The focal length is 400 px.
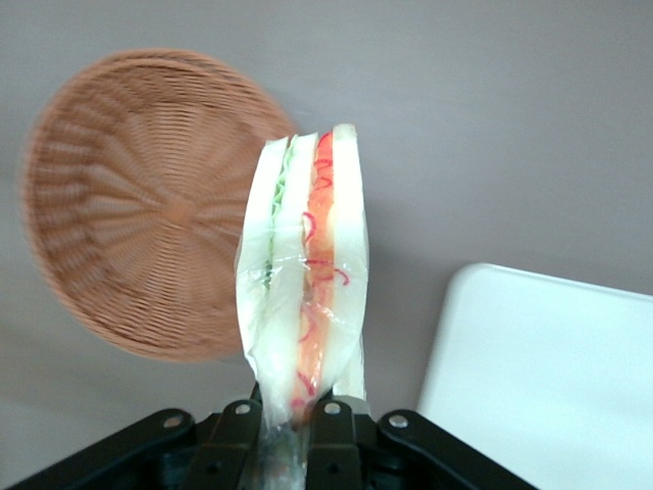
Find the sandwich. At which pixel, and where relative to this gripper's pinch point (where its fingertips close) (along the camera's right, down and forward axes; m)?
(304, 270), offset (0.003, -0.045, -0.014)

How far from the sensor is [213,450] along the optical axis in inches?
3.60

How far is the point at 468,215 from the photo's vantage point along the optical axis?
39.8 centimetres

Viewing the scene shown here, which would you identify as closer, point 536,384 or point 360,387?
point 360,387

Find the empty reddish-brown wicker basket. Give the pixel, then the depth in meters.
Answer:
[134, 204], 0.414 meters

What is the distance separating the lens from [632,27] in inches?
14.03

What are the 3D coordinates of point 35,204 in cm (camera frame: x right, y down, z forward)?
(-28.9, -4.5, 38.6)

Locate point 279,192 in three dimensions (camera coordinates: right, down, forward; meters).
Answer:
(-0.022, -0.026, 0.175)

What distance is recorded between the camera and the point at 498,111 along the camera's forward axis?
378 millimetres

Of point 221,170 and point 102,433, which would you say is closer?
point 221,170

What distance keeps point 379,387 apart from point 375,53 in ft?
1.137

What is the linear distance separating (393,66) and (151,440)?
14.74 inches

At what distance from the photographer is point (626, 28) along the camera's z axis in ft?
1.170

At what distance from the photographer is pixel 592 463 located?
16.74 inches

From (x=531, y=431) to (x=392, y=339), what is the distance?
18.2 cm

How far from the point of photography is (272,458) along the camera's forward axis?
0.390ft

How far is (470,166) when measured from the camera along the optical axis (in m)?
0.389

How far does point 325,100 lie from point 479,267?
22.8 cm

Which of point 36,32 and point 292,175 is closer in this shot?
point 292,175

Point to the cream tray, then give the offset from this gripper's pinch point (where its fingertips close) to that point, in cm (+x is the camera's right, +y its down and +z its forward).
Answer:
(551,379), offset (24.7, 8.4, 25.2)
